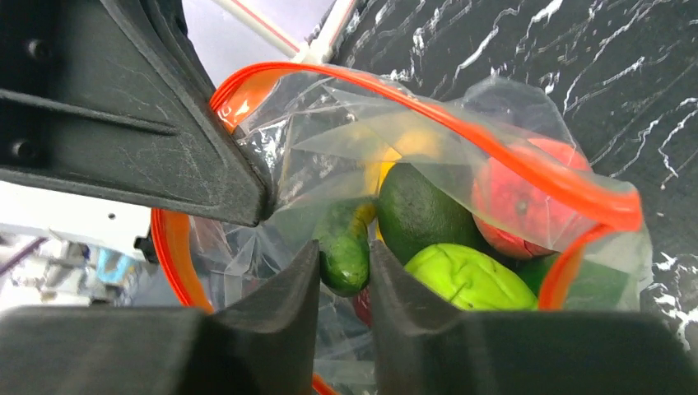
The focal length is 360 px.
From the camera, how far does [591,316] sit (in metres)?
0.033

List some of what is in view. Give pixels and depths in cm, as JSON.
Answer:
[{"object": "narrow red-orange zipper", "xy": [510, 157], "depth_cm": 9.0}, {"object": "glossy cucumber", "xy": [346, 267], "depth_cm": 12.9}]

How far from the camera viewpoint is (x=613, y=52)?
26.3 centimetres

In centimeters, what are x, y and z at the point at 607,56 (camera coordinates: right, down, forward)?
(19.4, -10.9, 26.5)

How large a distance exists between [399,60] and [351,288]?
1.210 ft

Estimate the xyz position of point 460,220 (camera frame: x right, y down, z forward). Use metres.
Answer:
(0.060, 0.010, 0.193)

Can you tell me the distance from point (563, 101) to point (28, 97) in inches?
12.44

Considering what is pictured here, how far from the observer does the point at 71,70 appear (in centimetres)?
10.5

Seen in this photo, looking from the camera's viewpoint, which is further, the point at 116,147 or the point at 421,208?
the point at 421,208

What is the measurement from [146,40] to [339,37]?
482 mm

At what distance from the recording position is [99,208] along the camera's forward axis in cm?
36.9

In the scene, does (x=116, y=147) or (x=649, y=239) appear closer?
(x=116, y=147)

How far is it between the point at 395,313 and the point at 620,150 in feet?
0.805

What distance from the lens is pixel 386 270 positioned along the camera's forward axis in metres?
0.107

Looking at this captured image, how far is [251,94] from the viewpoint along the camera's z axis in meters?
0.108

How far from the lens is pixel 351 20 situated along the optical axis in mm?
540

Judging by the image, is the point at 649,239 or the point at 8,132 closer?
the point at 8,132

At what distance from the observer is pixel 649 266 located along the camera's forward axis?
0.206m
